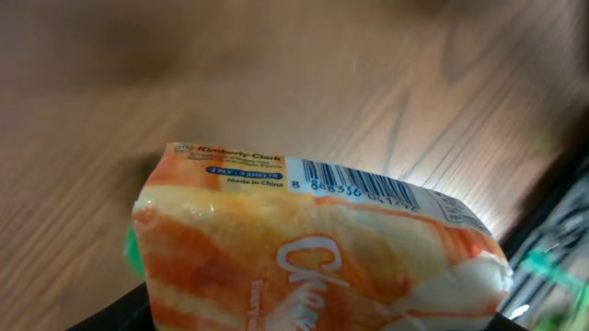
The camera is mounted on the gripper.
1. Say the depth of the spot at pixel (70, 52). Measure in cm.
28.8 cm
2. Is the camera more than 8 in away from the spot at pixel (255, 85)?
yes
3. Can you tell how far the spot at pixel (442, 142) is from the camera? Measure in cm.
33.2 cm
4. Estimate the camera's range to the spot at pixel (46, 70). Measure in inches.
11.4 in
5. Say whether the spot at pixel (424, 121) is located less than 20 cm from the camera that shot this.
no
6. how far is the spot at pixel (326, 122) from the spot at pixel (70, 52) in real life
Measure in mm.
262 mm
